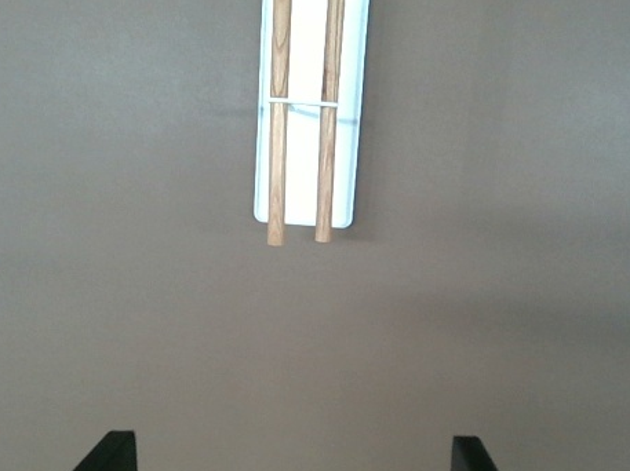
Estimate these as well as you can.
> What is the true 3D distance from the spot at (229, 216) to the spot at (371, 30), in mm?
241 mm
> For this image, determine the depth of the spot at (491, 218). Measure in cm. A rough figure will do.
57 cm
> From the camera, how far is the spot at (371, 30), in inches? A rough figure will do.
21 in
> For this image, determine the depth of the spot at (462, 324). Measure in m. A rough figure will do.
0.59 m
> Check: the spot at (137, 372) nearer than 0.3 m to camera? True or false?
false
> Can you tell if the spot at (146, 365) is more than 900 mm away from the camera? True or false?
false
